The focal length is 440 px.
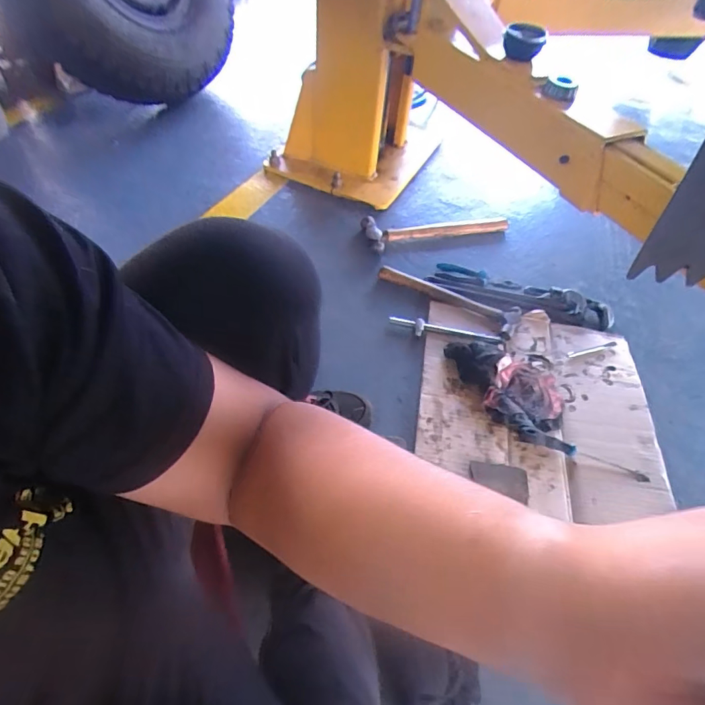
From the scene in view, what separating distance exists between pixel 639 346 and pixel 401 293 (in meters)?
0.558

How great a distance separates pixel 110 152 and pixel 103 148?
0.097ft

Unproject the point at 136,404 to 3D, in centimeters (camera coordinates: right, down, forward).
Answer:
(-11.7, 2.8, 23.9)

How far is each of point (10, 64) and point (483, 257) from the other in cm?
172.8

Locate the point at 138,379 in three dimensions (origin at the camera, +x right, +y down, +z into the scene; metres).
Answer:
(-0.117, 0.015, 0.242)

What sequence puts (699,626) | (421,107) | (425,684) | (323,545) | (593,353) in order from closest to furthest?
(699,626) → (323,545) → (425,684) → (593,353) → (421,107)

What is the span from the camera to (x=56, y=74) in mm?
1456

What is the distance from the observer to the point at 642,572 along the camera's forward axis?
0.142 m

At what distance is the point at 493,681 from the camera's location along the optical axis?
582 mm

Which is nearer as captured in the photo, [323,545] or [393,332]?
[323,545]

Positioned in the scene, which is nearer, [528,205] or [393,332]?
[393,332]

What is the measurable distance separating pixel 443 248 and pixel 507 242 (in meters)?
0.182

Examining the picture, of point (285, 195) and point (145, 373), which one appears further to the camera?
point (285, 195)

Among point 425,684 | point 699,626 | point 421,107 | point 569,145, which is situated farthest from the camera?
point 421,107

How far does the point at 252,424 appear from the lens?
30.1 cm

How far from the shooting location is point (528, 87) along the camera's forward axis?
758 mm

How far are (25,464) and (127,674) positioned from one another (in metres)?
0.239

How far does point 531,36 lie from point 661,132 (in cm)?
149.8

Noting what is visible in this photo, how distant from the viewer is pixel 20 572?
24.3cm

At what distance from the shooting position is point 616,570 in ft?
0.481

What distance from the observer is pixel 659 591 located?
0.137 meters

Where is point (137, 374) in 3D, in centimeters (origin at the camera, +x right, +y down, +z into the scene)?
(-11.7, 1.2, 24.2)

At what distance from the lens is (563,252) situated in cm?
118.1
